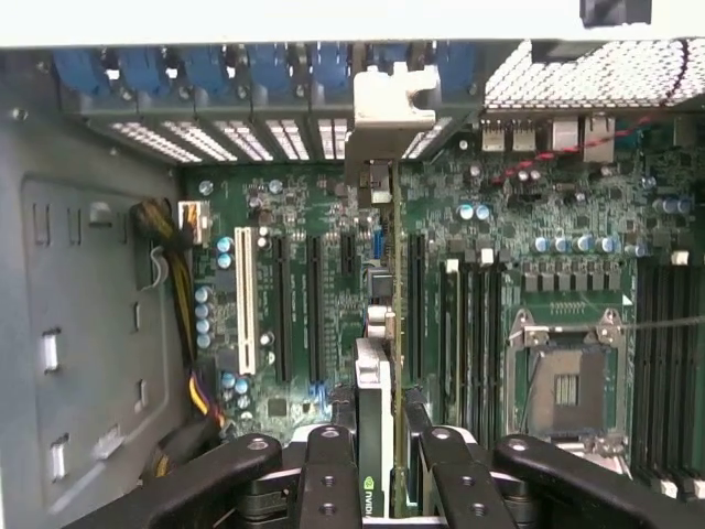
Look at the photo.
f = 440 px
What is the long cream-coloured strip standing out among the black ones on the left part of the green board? An expansion slot
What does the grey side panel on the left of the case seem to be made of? It seems to be made of sheet metal.
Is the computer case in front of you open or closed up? Open
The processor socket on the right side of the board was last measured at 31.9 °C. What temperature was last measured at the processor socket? 31.9 °C
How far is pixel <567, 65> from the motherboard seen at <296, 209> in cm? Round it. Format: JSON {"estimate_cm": 16}
